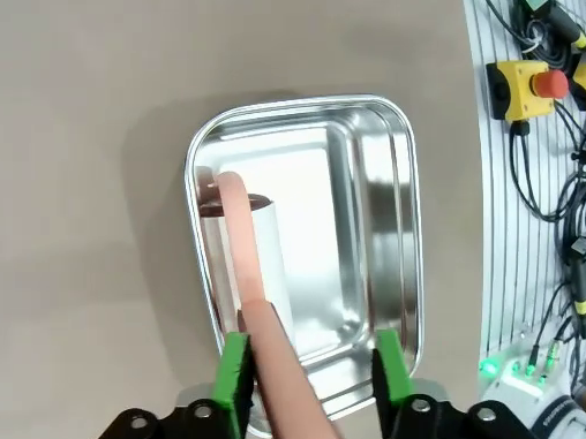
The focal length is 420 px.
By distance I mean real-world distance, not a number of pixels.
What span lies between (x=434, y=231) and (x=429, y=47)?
14.2cm

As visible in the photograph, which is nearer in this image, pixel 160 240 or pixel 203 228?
pixel 203 228

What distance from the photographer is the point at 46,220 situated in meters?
0.21

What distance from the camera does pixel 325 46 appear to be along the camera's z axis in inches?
10.09

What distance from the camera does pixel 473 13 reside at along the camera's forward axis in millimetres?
484

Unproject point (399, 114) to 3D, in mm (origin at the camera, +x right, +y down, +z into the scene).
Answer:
(57, -57, 215)

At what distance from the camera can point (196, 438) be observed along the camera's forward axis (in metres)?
0.09

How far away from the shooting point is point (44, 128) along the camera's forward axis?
0.20 meters

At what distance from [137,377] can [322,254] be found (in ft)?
0.48

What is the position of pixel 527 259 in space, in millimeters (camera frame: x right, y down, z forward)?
(377, 61, 600)

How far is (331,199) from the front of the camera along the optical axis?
274 mm

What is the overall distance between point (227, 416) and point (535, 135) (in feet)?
2.07

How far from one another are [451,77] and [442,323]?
0.20 metres

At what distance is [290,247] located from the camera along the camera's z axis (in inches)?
10.58

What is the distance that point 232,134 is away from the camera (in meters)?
0.23

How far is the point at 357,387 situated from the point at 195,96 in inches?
8.17

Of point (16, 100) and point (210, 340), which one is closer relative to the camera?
point (16, 100)

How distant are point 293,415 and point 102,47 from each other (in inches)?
8.21

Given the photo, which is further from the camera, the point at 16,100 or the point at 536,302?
the point at 536,302

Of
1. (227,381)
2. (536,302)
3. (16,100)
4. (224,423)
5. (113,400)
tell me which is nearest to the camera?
(224,423)

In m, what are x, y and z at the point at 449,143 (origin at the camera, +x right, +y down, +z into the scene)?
(0.121, -0.060, 0.308)

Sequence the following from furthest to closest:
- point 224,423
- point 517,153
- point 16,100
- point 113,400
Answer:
point 517,153, point 113,400, point 16,100, point 224,423

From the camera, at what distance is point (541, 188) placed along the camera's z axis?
0.59m
